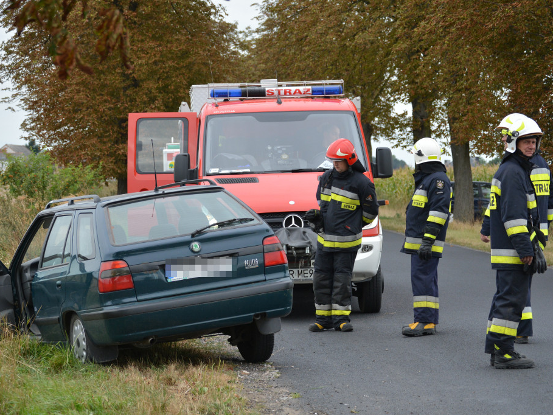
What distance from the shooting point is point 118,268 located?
1083 cm

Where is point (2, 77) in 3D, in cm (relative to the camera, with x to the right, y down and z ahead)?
(-1138, -540, 6155)

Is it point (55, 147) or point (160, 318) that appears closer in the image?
point (160, 318)

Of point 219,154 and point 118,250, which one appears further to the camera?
point 219,154

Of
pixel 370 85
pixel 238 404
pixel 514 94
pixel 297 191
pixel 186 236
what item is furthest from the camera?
pixel 370 85

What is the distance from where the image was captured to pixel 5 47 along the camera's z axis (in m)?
59.8

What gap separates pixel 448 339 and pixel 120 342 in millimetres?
4673

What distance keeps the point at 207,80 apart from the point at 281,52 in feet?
11.6

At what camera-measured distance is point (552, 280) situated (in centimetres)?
2312

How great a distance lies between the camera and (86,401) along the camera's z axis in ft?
29.8

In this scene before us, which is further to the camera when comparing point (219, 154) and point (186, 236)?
point (219, 154)

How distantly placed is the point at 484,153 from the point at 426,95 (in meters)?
11.3

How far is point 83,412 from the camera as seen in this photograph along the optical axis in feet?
28.8

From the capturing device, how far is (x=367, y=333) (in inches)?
606

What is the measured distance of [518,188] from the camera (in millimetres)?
11682

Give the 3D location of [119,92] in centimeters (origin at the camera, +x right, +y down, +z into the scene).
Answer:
(-584, -426, 5505)

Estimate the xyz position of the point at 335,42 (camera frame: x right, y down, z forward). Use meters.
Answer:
(2.02, -5.66, 50.78)

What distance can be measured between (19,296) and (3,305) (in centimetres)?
20

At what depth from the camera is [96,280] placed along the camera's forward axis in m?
10.9

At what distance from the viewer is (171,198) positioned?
12.1 m

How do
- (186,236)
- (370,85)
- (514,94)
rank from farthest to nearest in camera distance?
(370,85) > (514,94) > (186,236)

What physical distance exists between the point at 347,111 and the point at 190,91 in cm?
582

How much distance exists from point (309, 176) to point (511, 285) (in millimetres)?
6197
